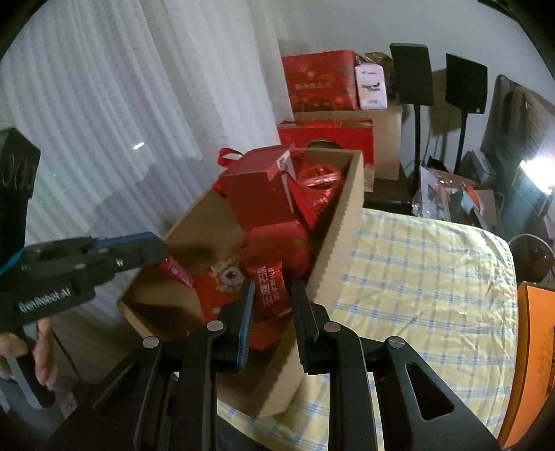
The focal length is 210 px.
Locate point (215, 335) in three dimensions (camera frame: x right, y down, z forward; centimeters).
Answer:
(-2.2, 4.0, 7.3)

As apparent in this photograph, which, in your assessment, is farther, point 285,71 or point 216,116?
point 285,71

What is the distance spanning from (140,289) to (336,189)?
33.0cm

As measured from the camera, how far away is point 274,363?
142 mm

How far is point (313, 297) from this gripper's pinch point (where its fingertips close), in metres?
0.060

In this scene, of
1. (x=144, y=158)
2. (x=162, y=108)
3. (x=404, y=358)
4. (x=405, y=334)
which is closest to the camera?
(x=404, y=358)

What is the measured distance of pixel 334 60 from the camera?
1.552ft

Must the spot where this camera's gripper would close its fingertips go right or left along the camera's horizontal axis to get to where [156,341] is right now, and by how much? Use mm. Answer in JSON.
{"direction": "left", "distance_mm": 45}

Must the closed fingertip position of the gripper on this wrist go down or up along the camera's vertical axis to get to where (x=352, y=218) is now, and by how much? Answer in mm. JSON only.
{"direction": "up", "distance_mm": 54}

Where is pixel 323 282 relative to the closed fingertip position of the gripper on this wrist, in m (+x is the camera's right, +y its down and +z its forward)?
(0.047, 0.011, 0.062)

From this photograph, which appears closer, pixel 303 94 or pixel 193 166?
pixel 193 166

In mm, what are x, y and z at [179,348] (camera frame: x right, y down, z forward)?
(-37, 46, 70)

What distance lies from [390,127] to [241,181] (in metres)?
0.549

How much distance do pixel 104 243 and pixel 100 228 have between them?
38.7 centimetres

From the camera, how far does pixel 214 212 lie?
0.374m

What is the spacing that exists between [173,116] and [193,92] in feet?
0.216

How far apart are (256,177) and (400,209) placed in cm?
55.7

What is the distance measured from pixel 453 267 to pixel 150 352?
382 mm

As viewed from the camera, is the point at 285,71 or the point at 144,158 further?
the point at 285,71

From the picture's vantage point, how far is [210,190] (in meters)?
0.360

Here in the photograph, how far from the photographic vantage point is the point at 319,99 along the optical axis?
0.586 m

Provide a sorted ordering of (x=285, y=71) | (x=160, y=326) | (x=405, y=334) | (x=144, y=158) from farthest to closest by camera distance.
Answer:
(x=285, y=71) → (x=144, y=158) → (x=160, y=326) → (x=405, y=334)

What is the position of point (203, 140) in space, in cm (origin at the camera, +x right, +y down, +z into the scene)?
(-15.4, -20.4, 43.6)

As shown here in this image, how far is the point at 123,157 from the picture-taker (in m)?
0.364

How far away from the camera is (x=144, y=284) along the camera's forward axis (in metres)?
0.264

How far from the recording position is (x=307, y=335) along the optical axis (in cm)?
7.6

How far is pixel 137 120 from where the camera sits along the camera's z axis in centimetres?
34.5
